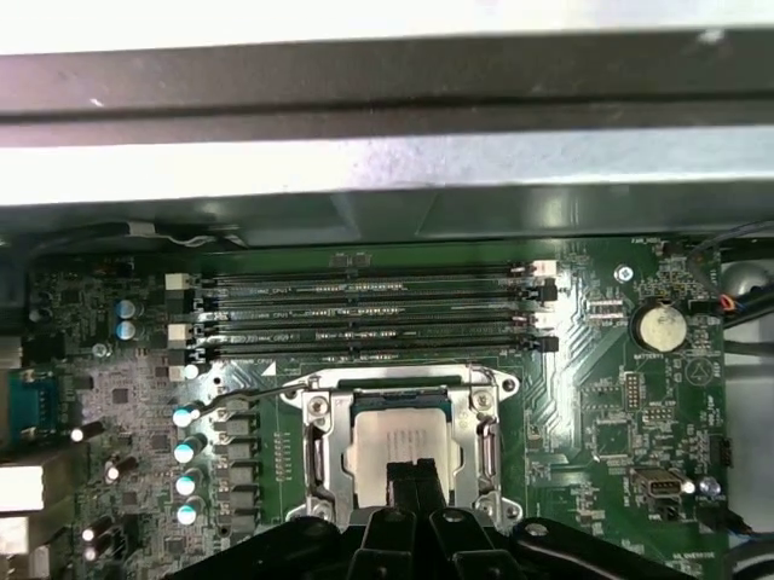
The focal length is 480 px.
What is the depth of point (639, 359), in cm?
20.8
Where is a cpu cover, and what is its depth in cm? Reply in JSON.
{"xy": [318, 435], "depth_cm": 20.5}
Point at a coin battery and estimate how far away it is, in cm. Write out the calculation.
Pixel: (660, 325)
Edge pixels: (633, 327), (687, 327)
Size in pixels = 687 - 633 = 54 px
Actual size ≈ 2.3 cm
Distance = focal length * actual size / size in pixels = 480 * 2.3 / 54 = 20.4 cm
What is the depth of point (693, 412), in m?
0.209
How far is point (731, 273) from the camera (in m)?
0.225
